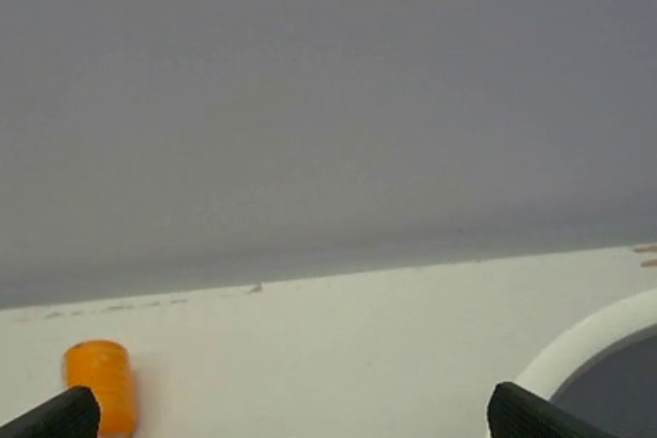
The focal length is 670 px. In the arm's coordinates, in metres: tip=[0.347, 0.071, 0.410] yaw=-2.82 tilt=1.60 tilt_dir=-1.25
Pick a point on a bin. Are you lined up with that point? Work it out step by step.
Bin: pixel (627, 321)
Going straight down, the gripper lands: below the picture
Offset right in the picture ≈ 0.121 m
Offset up in the picture ≈ 0.102 m
Picture right, in the arm's axes = (cos(yaw), sin(yaw)) = (cos(-2.82), sin(-2.82)) = (-0.949, -0.316)
Picture up, in the arm's axes = (-sin(yaw), cos(yaw)) = (0.316, -0.949)
Move = offset right · picture right + offset up · picture up = 0.121 · (-0.949, -0.316) + 0.102 · (0.316, -0.949) = (-0.083, -0.135) m
New position = tip + move = (0.347, 0.071) + (-0.083, -0.135) = (0.264, -0.064) m
Length of the move = √((-0.083)² + (-0.135)²) = 0.158 m
Lined up (within 0.02 m)? 0.158 ≥ 0.02, so no
